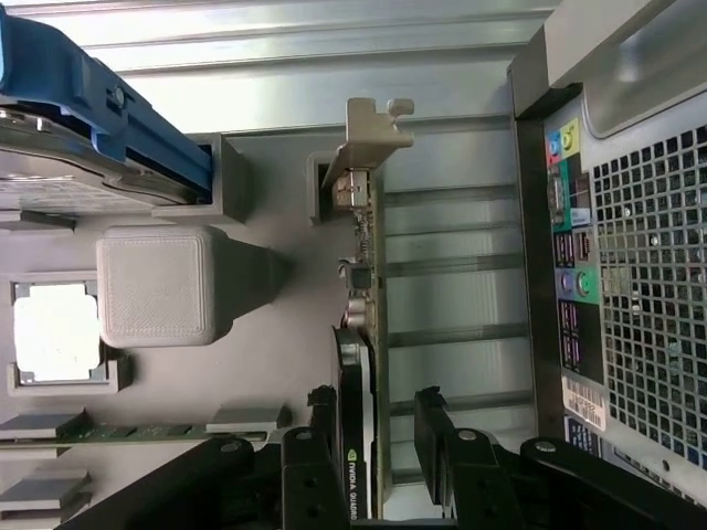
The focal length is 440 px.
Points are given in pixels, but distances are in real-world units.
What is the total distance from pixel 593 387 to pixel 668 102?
0.13m

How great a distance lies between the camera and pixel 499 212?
9.72 inches

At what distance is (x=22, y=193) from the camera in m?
0.16

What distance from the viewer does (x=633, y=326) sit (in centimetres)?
17.1

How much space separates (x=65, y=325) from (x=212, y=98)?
0.475 feet

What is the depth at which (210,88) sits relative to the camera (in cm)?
24.6

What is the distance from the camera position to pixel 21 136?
0.327 ft

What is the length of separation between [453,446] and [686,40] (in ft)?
0.47

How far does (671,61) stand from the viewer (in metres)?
0.14

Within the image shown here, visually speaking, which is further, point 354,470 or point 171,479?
point 354,470

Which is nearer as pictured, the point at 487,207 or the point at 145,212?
the point at 145,212

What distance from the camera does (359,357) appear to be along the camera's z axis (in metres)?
0.17

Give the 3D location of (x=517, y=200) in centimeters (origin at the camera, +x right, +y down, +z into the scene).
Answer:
(9.2, -3.9, 24.3)

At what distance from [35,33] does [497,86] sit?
225 millimetres

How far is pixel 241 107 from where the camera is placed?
24.6cm

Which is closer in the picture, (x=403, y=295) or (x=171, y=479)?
(x=171, y=479)

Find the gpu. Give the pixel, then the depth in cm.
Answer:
(371, 288), 16.6 cm

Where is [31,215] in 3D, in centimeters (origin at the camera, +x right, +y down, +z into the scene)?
(-15.2, -2.6, 20.3)
